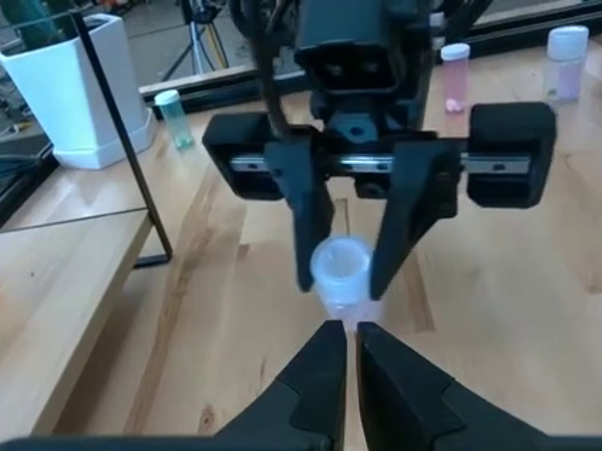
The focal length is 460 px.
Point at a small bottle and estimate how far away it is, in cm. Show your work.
Location: (568, 37)
Endpoints: (548, 62), (583, 66)
Apparent span = sqrt((583 - 548)^2 + (66 - 62)^2) = 35 px
Real span ≈ 3.1 cm
Depth = focal length * real span / apparent span = 460 * 3.1 / 35 = 40.7 cm
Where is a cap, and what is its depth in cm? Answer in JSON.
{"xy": [454, 51], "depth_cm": 43.9}
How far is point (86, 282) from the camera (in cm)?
28.8
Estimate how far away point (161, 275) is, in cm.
35.6
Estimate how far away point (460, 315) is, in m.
0.27
